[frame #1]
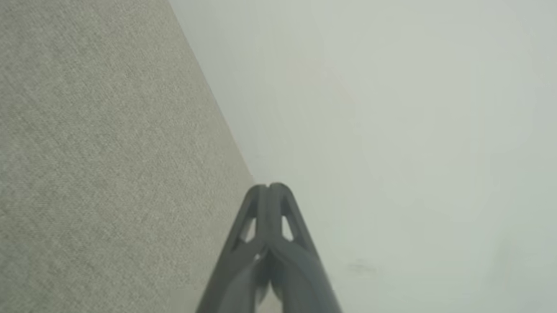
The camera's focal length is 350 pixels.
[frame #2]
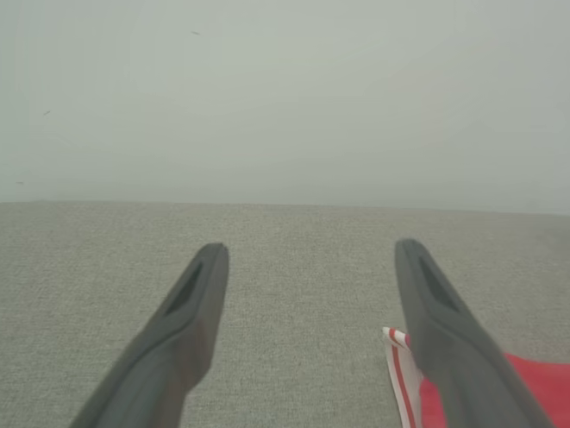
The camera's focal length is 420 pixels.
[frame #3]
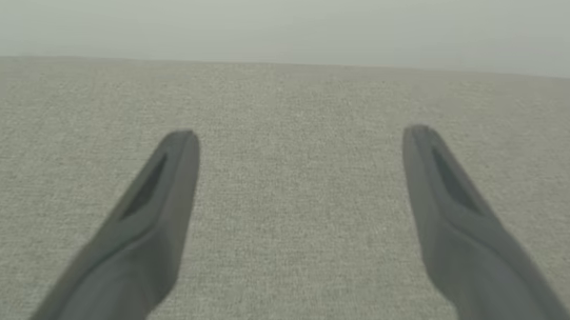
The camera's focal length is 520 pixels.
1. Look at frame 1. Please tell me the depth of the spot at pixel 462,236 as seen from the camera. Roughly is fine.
About 0.81 m
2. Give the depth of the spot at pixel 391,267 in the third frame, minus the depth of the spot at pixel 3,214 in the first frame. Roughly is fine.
0.12 m
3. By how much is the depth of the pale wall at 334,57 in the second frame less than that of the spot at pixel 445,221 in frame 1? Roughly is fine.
0.19 m
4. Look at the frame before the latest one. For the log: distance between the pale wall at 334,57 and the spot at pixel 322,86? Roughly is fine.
About 0.04 m
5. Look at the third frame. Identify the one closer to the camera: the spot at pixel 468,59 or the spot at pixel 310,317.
The spot at pixel 310,317
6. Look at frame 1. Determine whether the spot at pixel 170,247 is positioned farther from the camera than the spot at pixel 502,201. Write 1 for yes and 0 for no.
0
